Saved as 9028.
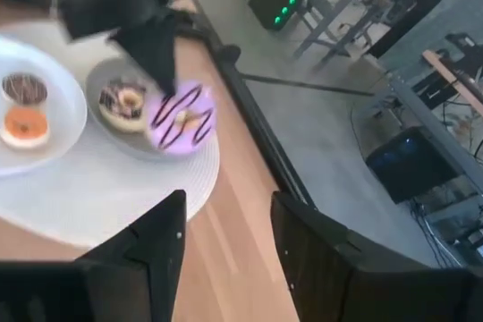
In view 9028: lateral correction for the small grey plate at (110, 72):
Left 15 cm.
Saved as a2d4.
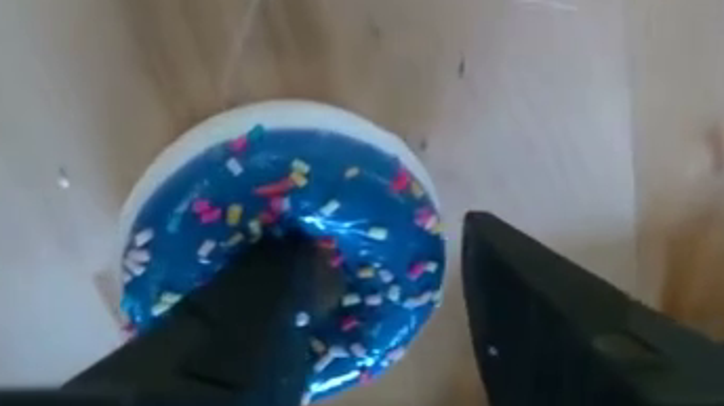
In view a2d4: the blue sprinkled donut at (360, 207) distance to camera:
10 cm.
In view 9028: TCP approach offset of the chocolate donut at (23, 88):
25 cm.
